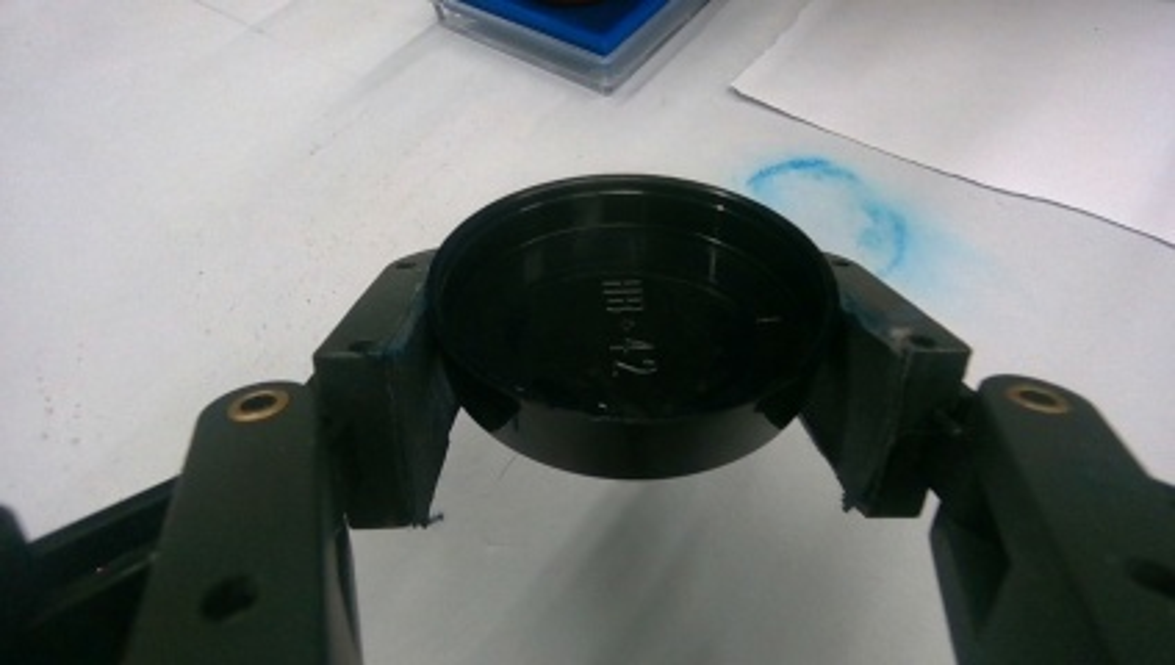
### If the gripper fingers can only open to 28 millimeters, is the cap at pixel [630, 325] too wide to fit between them?
A. Yes B. No
A.

### In comparison to the stain, how is the cap at pixel [630, 325] placed relative to the camera: closer or farther?
A. closer B. farther
A.

### When the cap at pixel [630, 325] is moved to the stain, does it go right or left in the photo?
A. left B. right
B.

### Going by the picture alone, is the cap at pixel [630, 325] up or down from the stain? Select one.
A. down B. up
A.

